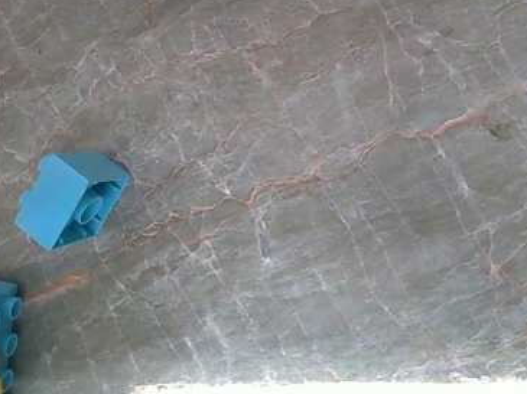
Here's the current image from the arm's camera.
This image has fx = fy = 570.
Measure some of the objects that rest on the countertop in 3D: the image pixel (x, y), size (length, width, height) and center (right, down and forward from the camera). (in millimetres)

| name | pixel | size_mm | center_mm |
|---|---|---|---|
| blue toy brick | [72, 195] | [35, 24, 32] | [-73, -1, 226] |

